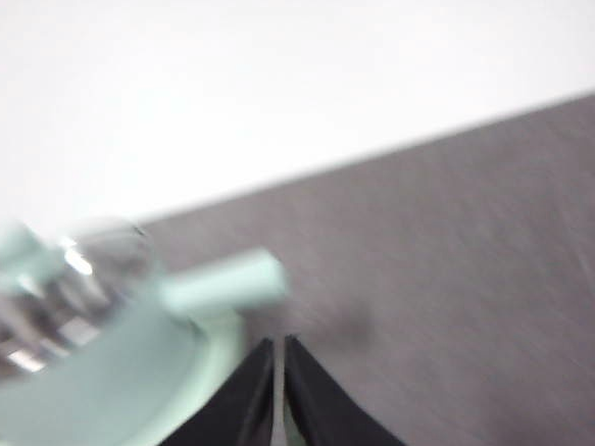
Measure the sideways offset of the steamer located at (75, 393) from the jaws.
left 119 mm
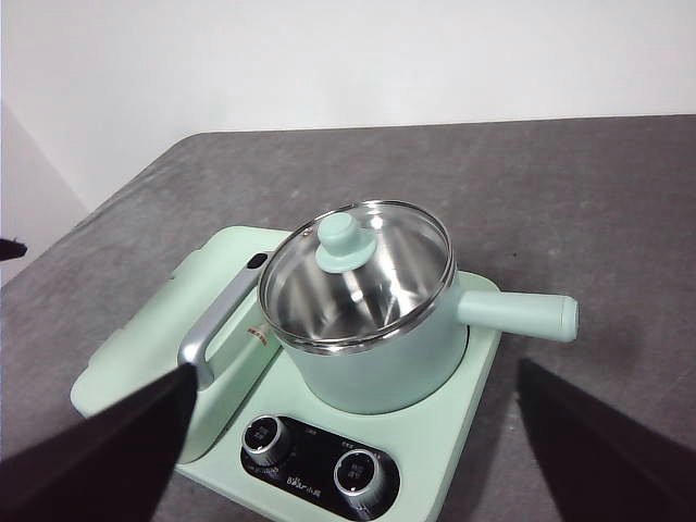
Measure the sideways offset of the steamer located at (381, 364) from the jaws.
right 17 mm
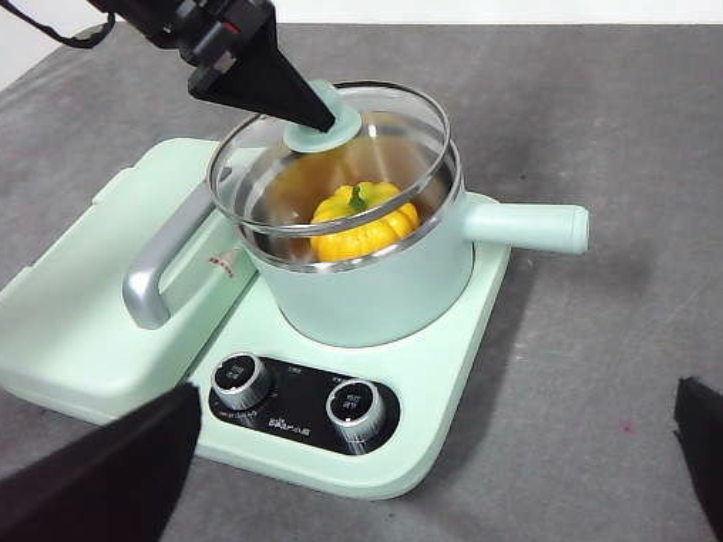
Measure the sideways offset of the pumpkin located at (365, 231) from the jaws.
left 44 mm
